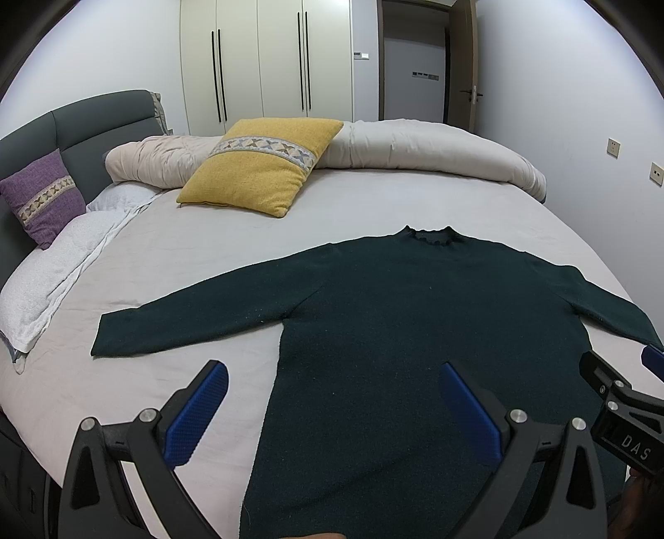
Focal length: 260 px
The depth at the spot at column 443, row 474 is 15.8 centimeters.
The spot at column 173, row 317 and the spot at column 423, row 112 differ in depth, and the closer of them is the spot at column 173, row 317.
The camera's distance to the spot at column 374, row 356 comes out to 25.7 centimeters.
